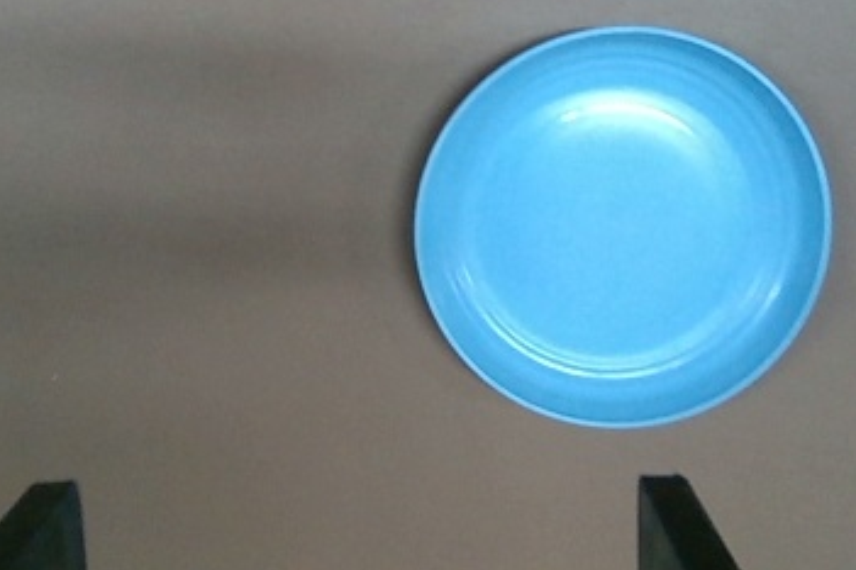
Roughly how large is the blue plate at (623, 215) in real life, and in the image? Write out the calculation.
Physical span ≈ 19.7 cm
Edge pixels: (415, 226), (830, 226)
Apparent span = 830 − 415 = 415 px
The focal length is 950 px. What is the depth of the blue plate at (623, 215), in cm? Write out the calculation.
Depth = focal length × physical span / apparent span = 950 × 19.7 / 415 = 45.1 cm
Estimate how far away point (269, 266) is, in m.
0.48
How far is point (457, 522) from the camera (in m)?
0.50
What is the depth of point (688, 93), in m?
0.45
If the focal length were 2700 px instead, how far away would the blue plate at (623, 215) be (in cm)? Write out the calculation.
Depth = focal length × physical span / apparent span = 2700 × 19.7 / 415 = 128.2 cm
